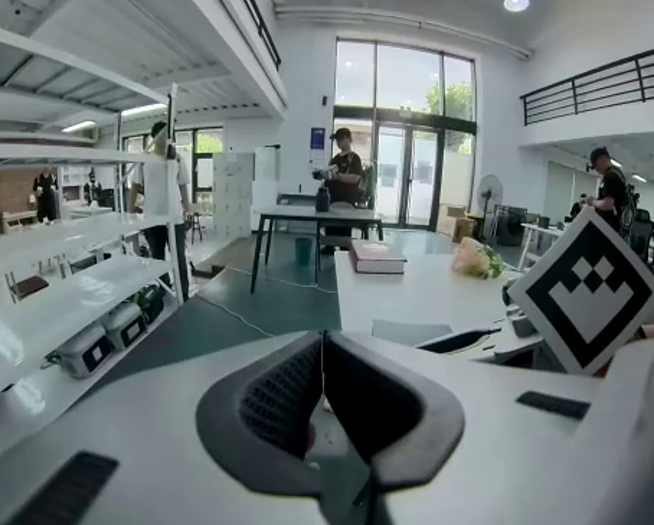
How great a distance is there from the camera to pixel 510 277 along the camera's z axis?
2.067 ft

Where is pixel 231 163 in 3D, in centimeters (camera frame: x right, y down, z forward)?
(-191.5, -191.3, 379.8)

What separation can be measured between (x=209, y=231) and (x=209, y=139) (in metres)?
2.079

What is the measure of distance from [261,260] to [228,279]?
0.587 m

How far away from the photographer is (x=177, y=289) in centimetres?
161.8

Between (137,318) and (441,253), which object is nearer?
(137,318)

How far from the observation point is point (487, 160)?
3.922 meters

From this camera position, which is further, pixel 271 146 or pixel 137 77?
pixel 271 146

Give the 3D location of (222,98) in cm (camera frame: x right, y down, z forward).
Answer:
(-199.0, -301.7, 312.8)

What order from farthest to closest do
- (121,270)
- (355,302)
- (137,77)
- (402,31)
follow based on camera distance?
(402,31), (137,77), (121,270), (355,302)

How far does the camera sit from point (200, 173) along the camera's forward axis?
4191 millimetres

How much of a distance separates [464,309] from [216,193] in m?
4.617

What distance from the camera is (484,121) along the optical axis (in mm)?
3651

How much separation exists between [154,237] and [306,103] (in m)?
3.853

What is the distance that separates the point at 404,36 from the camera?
3.083 m

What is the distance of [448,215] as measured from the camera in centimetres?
432.7

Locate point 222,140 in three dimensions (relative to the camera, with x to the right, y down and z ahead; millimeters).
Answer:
(-2261, -2550, 3910)

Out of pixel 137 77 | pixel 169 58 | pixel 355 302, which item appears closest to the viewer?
pixel 355 302

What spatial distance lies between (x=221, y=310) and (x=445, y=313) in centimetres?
171.9

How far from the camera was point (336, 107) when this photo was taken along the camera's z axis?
3.921 metres

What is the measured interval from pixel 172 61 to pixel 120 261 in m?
2.605

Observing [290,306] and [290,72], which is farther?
[290,72]

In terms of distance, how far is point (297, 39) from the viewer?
10.320ft
